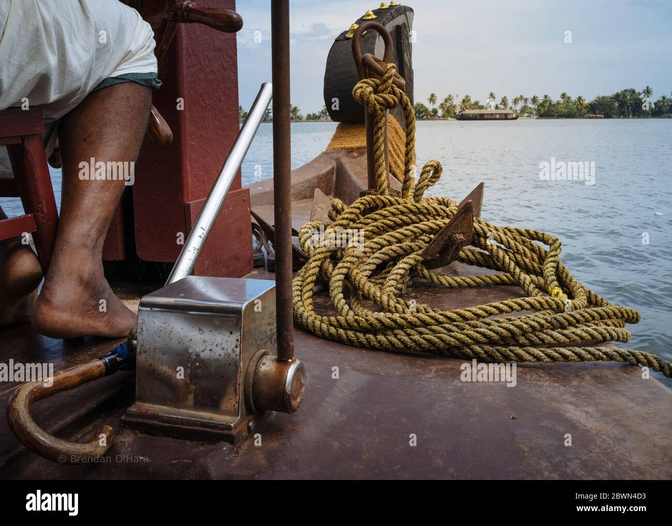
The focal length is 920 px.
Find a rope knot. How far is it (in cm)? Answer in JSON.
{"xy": [378, 92], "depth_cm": 213.3}
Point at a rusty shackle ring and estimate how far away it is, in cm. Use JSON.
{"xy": [372, 58], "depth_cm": 226.1}
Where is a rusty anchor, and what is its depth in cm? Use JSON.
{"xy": [455, 232], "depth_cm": 192.1}
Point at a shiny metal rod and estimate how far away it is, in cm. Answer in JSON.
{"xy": [220, 187], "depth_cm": 154.7}
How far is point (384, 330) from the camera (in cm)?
171.4
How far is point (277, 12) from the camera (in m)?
1.159
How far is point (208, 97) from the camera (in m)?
1.982
